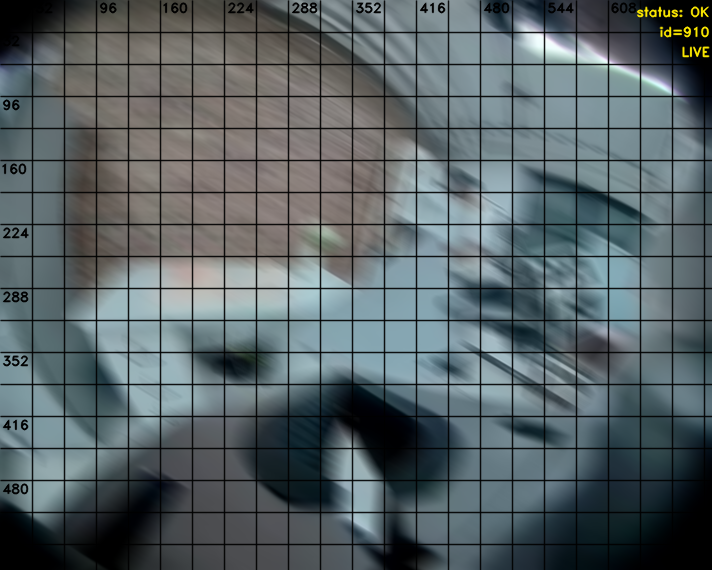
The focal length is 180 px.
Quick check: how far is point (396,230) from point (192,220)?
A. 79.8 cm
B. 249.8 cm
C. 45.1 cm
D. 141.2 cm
D

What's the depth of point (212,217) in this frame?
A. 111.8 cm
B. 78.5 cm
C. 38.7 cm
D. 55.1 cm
B

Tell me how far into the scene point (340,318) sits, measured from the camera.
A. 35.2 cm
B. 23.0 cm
B

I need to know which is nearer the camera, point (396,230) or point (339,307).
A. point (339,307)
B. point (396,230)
A

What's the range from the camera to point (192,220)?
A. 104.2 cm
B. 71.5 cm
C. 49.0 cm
B

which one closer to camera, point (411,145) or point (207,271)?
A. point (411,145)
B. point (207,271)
B

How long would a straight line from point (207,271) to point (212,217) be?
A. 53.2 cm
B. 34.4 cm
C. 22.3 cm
B

